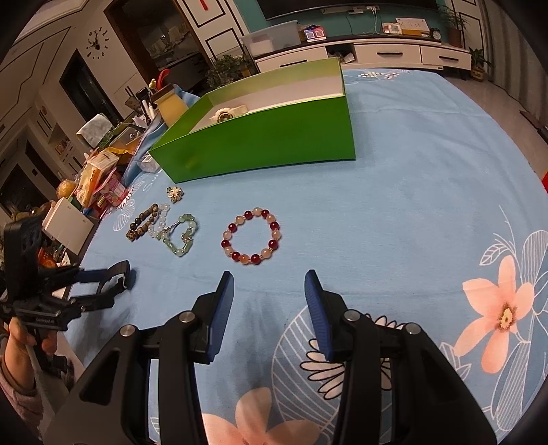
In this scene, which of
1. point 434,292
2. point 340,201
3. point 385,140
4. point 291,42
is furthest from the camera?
point 291,42

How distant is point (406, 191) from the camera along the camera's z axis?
16.0cm

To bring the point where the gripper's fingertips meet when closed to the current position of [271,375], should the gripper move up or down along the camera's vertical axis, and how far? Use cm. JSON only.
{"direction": "down", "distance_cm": 6.7}

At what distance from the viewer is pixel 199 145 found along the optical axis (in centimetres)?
23.6

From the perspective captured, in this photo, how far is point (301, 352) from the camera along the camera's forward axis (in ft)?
0.39

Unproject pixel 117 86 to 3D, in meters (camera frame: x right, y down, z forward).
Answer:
(-2.091, -1.860, 1.831)

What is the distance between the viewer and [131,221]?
307 mm

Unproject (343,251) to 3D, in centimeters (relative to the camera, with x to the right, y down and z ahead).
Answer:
(5.5, 2.2, 15.3)

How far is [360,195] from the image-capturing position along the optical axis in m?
0.18

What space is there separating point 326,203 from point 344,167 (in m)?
0.05

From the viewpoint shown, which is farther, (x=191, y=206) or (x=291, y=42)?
(x=291, y=42)

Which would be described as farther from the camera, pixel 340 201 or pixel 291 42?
pixel 291 42

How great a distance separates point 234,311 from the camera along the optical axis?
0.15 meters

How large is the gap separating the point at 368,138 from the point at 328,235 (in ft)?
0.47

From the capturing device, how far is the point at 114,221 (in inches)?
13.51

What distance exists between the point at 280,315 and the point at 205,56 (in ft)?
7.83

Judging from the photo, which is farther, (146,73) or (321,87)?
(146,73)

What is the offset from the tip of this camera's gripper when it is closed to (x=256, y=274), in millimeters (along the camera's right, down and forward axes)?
(-12, 5, 39)

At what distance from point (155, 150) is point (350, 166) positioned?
258 millimetres

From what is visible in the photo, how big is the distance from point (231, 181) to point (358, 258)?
0.18 m

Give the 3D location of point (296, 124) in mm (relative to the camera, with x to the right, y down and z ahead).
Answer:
(25, -95, 187)

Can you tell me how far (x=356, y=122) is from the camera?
0.805 ft

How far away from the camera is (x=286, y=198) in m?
0.21

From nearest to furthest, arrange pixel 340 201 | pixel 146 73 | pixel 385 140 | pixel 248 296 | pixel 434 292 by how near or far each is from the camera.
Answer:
pixel 434 292 → pixel 248 296 → pixel 340 201 → pixel 385 140 → pixel 146 73

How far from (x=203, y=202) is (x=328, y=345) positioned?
8.86 inches

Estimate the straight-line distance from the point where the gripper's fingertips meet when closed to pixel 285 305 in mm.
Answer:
29

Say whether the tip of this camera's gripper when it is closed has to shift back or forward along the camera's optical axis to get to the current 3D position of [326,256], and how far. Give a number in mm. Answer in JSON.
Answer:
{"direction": "forward", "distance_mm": 26}
